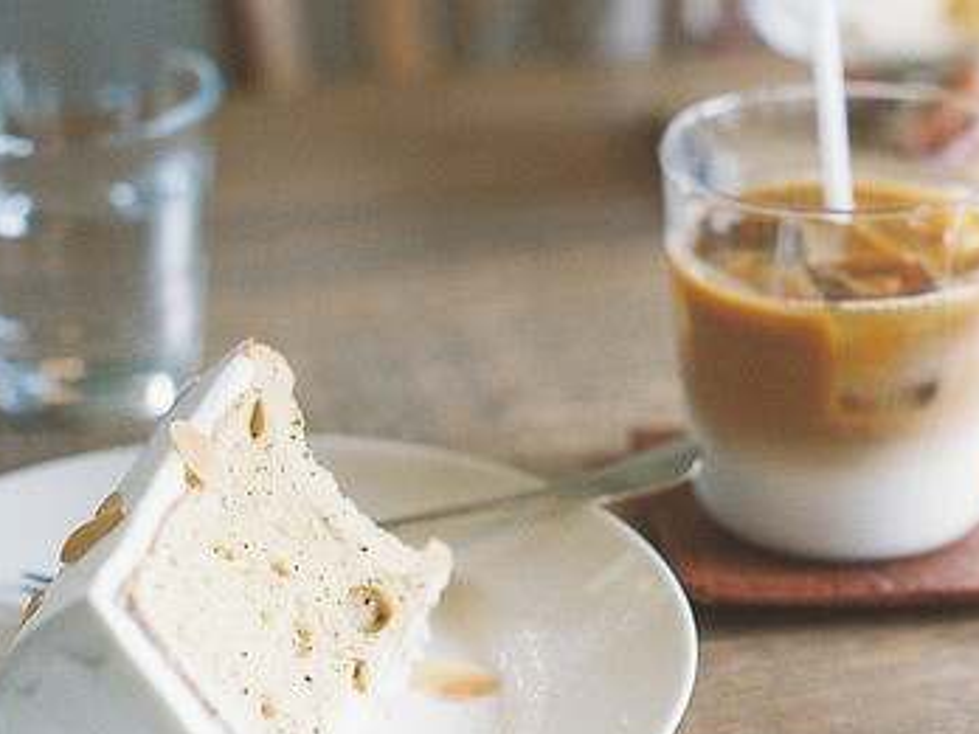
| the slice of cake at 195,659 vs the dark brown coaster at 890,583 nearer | slice of cake |
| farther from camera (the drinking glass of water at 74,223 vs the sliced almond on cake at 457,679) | drinking glass of water |
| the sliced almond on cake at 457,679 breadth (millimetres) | 7 |
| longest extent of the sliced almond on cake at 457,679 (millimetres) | 17 |
